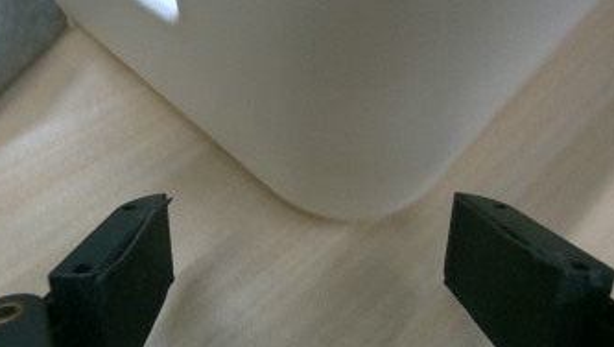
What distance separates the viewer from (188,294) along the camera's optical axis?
0.110m

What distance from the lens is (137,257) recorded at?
0.242 ft

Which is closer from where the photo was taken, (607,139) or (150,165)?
(150,165)

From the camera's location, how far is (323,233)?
4.86 inches

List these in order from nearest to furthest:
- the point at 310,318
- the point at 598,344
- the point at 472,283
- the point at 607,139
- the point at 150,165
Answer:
the point at 598,344
the point at 472,283
the point at 310,318
the point at 150,165
the point at 607,139

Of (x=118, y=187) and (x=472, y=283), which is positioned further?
(x=118, y=187)

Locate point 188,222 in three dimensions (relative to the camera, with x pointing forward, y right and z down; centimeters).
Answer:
(12.1, -3.7, 1.5)

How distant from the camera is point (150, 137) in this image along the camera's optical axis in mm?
136

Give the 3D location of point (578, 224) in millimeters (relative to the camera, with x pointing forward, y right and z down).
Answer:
(134, 87, 16)

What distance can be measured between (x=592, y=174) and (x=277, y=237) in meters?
0.112

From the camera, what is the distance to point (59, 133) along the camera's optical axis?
134mm

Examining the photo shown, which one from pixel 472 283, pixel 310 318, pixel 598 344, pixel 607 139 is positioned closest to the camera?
pixel 598 344

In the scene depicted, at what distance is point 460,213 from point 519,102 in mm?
92

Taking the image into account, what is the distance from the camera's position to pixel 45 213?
0.118 metres

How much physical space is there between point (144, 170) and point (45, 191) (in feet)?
0.104

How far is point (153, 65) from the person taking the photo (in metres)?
0.109

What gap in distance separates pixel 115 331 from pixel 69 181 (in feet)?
0.257

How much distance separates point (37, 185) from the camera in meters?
0.123

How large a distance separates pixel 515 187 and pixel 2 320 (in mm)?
143

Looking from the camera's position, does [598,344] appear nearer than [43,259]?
Yes

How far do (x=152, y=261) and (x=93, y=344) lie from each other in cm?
2.1

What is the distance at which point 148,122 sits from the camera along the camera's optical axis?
140mm

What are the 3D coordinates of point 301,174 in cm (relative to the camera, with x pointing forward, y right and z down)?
(10.7, -0.2, 0.0)
